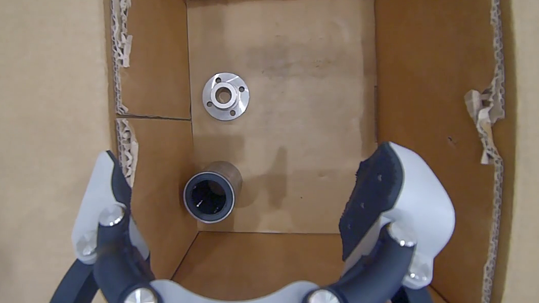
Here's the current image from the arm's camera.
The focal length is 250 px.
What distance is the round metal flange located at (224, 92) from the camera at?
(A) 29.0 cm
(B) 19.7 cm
A
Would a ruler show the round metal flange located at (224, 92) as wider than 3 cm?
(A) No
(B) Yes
B
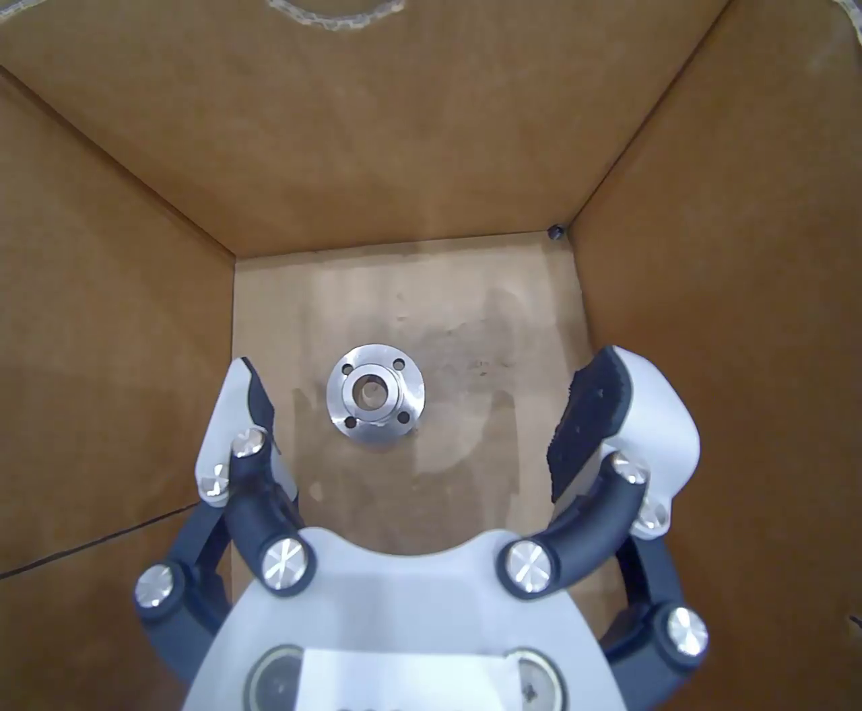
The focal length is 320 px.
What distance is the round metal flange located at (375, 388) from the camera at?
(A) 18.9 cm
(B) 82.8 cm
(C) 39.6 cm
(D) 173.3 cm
A
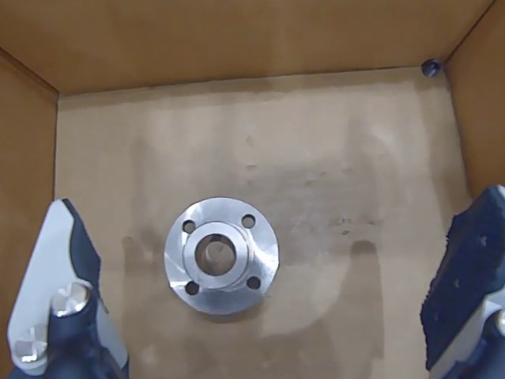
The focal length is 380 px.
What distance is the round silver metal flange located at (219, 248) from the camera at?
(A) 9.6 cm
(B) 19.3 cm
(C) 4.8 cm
B
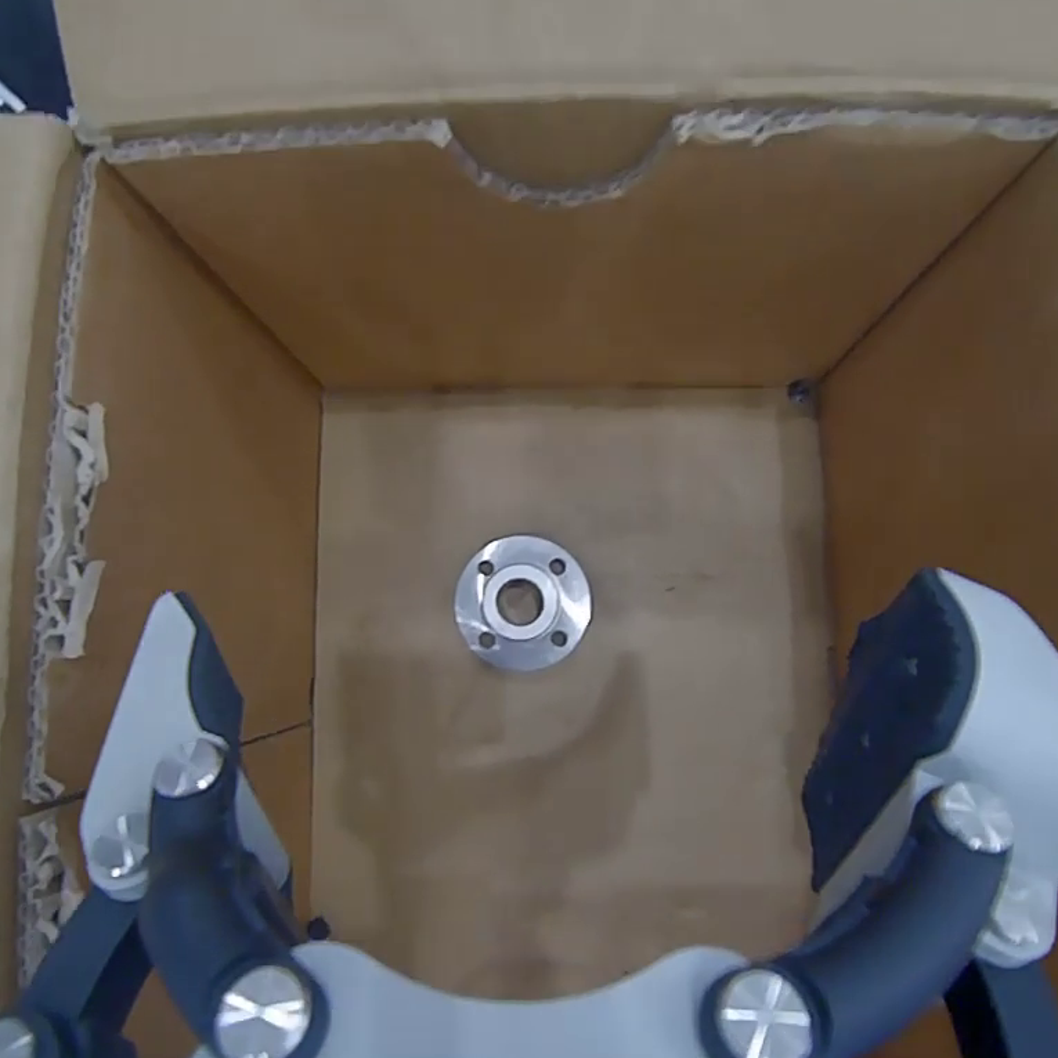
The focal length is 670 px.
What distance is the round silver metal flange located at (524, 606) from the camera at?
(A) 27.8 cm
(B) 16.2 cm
A
